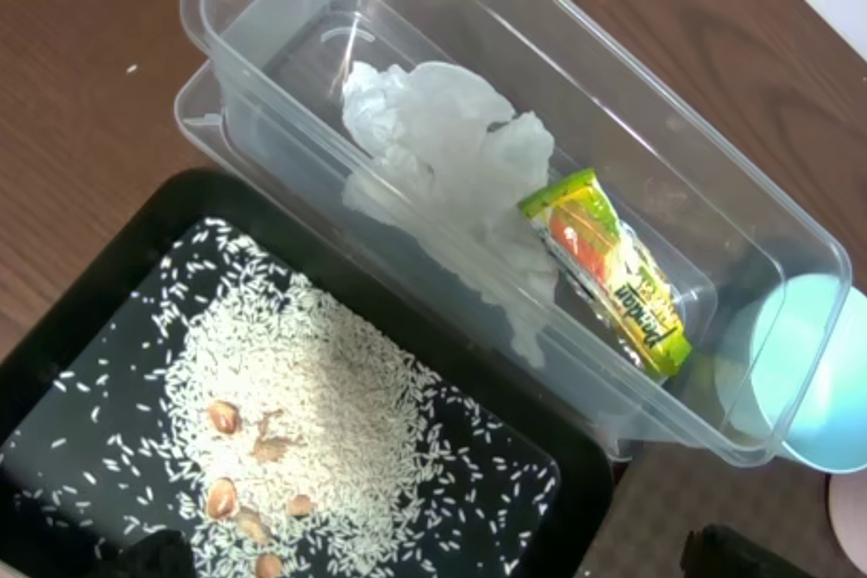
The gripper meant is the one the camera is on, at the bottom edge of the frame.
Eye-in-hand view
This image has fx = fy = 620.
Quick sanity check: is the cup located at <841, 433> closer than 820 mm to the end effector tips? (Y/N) Y.
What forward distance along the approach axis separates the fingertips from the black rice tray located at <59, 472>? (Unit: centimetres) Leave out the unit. 15.7
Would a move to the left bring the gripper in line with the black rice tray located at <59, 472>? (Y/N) Y.
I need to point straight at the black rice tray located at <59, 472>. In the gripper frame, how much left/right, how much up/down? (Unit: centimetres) left by 17.5; down by 10.7
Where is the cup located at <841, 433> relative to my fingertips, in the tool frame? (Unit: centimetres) right by 25.7; down by 14.9; forward by 25.1
